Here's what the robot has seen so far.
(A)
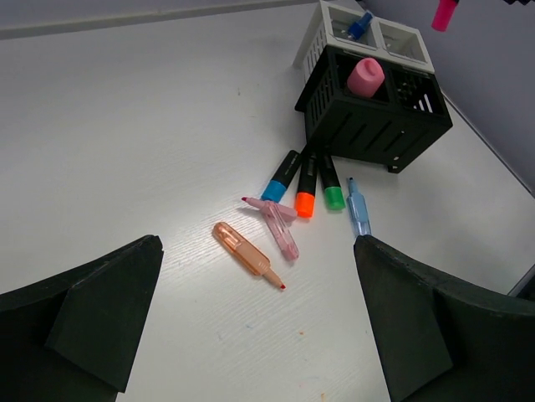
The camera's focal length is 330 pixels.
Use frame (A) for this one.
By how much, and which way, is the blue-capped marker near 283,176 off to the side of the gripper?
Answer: 27 millimetres to the right.
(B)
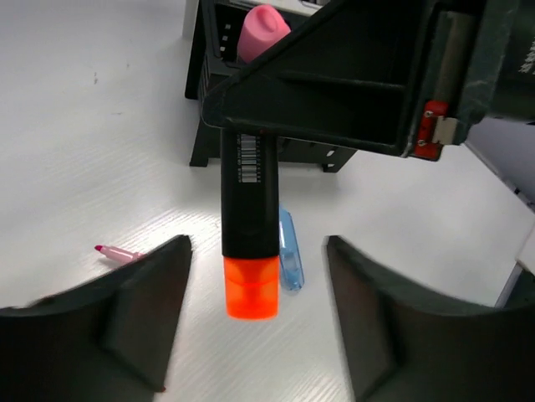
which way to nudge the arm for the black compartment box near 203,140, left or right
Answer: Left.
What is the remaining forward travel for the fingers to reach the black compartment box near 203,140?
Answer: 169 millimetres.
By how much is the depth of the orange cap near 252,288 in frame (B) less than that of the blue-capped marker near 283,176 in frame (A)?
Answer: 328 millimetres.
